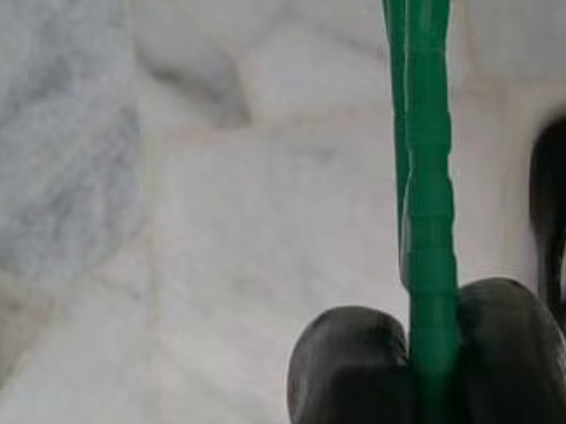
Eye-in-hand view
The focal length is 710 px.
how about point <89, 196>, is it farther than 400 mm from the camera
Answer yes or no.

Yes

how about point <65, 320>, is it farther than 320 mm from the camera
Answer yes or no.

Yes

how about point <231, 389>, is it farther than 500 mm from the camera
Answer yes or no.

Yes

